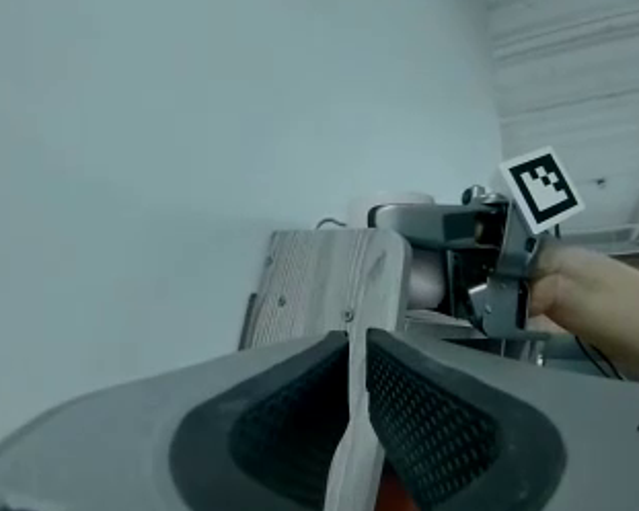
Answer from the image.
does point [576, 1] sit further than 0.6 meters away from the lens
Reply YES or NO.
YES
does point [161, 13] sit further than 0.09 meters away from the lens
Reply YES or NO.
YES
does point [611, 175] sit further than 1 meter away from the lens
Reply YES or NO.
YES
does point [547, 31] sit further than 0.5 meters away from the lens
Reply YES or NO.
YES
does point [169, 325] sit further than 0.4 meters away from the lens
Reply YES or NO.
NO
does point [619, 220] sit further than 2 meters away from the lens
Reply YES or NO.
YES
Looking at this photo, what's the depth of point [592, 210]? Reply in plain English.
Point [592, 210] sits 3.40 meters from the camera.
